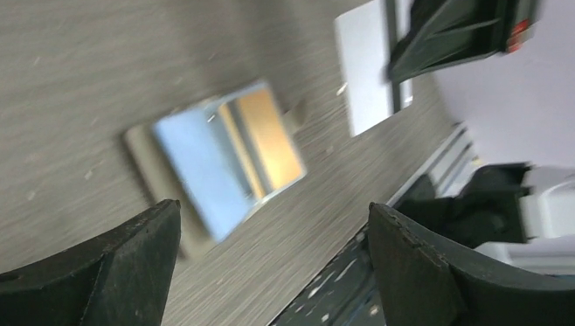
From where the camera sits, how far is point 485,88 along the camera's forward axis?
2.156 ft

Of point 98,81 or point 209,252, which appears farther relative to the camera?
point 209,252

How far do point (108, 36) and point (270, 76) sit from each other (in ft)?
0.512

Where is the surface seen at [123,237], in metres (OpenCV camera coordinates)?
(-0.045, 0.020, 0.102)

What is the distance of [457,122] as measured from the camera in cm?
70.0

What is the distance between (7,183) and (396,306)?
0.217 m

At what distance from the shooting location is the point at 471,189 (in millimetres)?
413

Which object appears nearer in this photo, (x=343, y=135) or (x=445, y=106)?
(x=343, y=135)

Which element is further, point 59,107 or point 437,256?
point 59,107

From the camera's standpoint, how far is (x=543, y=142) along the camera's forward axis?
0.638 m

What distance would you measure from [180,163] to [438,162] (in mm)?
468

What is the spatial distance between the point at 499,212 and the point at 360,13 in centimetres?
27.2

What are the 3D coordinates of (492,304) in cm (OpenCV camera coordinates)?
(3.4, 2.4, 6.4)

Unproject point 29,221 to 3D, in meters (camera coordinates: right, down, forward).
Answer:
(-0.150, 0.034, 0.213)

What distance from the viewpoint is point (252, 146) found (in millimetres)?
320

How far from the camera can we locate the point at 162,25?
301 millimetres

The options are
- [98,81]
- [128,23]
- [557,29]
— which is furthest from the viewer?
[557,29]

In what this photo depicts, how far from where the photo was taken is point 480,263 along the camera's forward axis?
8.4cm

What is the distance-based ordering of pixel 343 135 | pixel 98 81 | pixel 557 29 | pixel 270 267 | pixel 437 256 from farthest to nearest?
pixel 557 29, pixel 343 135, pixel 270 267, pixel 98 81, pixel 437 256

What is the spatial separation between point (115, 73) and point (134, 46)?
2.9cm

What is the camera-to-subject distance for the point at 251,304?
0.307m

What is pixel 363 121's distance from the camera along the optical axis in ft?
0.863
